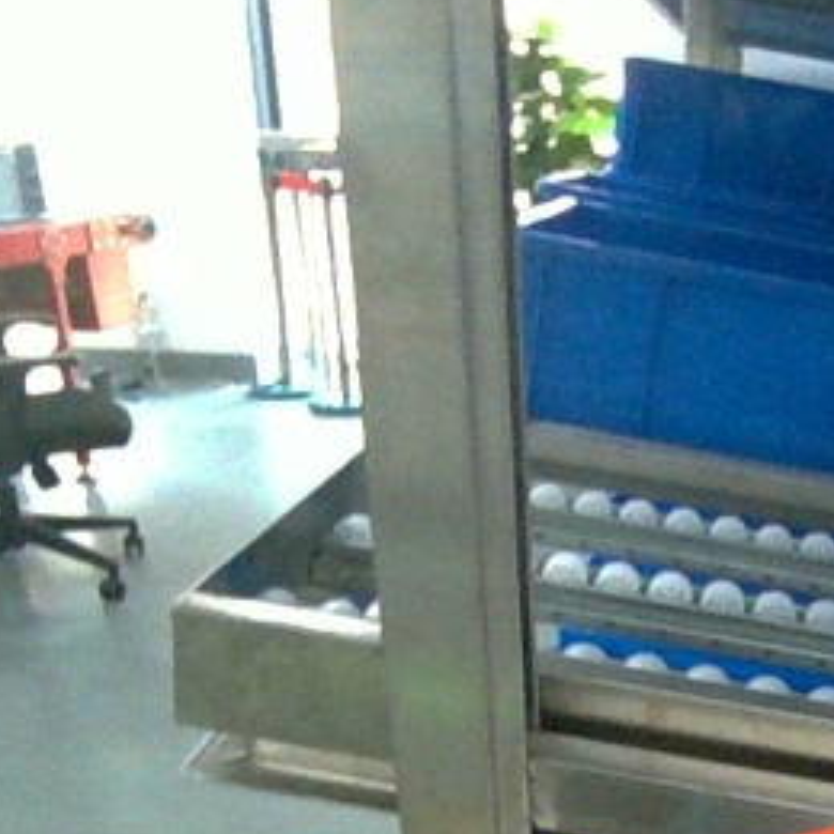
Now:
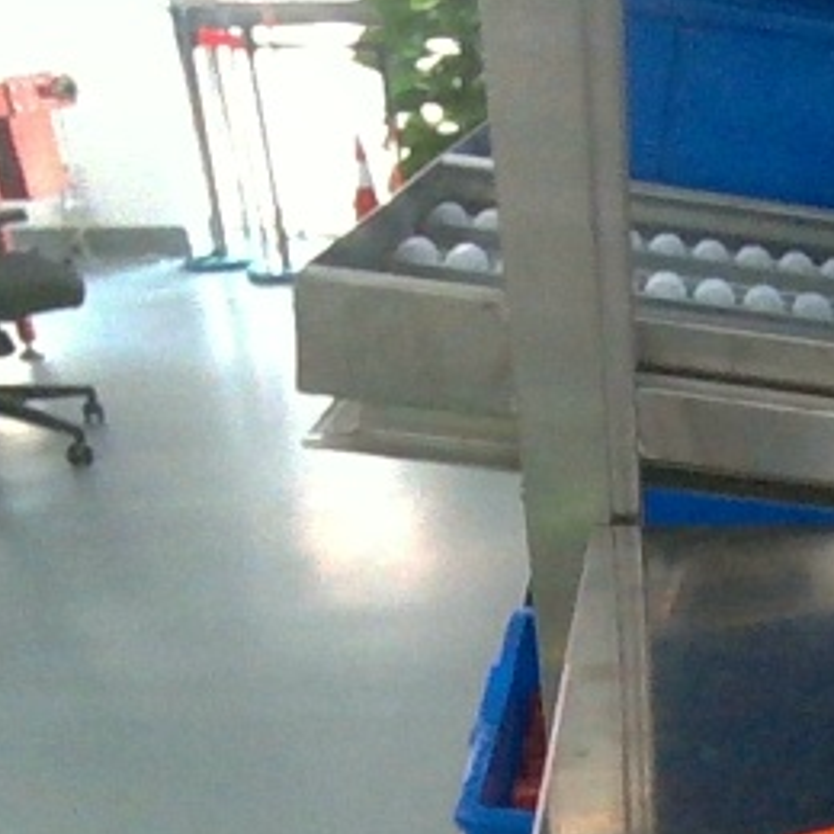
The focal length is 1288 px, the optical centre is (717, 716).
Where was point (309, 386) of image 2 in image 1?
[186, 718]
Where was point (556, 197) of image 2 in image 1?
[440, 569]
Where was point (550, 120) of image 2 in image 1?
[433, 493]
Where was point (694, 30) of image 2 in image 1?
[685, 290]
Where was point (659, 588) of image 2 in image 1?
out of view
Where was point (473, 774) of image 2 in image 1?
out of view
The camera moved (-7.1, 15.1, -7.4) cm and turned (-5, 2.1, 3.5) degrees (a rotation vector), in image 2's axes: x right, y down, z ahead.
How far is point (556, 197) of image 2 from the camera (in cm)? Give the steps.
In image 1: (440, 569)
Lens distortion: small
With the camera's turn undone = (440, 569) rotated by (5, -2.1, -3.5) degrees = (374, 471)
Parallax in y = 471 - 197 = 274 px
Pixels from centre = 471 - 716 = -245 px
Depth = (focal length · move down - pixels from centre · move ahead) / parallax = (1288 · 15.1 - (-245) · (-7.4)) / 274 = (19448.8 - 1813) / 274 = 17635.8 / 274 = 64.4 cm
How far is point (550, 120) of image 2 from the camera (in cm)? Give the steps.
In image 1: (433, 493)
Lens distortion: small
With the camera's turn undone = (433, 493) rotated by (5, -2.1, -3.5) degrees = (360, 393)
Parallax in y = 393 - 120 = 273 px
Pixels from centre = 393 - 716 = -323 px
Depth = (focal length · move down - pixels from centre · move ahead) / parallax = (1288 · 15.1 - (-323) · (-7.4)) / 273 = (19448.8 - 2390.2) / 273 = 17058.6 / 273 = 62.5 cm
